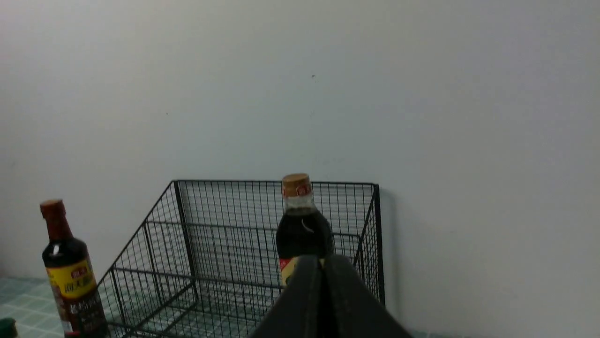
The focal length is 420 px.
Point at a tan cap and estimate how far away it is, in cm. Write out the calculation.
Position in the image: (296, 187)
Opposite edges: (282, 186), (310, 183)
Size in pixels = √((310 - 282)² + (186 - 183)²) = 28 px
Real size ≈ 3.1 cm
Distance = focal length · real size / size in pixels = 420 · 3.1 / 28 = 46.5 cm
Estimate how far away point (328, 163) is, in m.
0.610
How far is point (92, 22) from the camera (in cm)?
68.6
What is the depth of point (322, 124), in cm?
59.4
